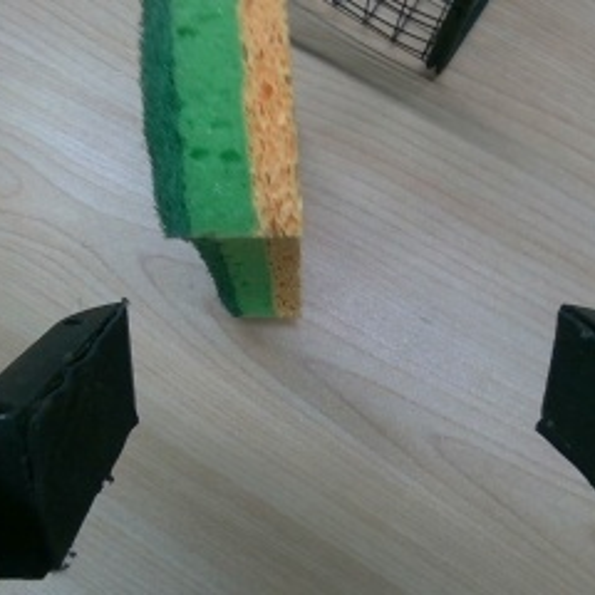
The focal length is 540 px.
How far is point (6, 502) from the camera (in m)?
0.066
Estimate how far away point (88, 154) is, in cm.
19.8
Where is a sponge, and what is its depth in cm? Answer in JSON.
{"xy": [231, 137], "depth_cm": 9.4}
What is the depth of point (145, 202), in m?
0.195
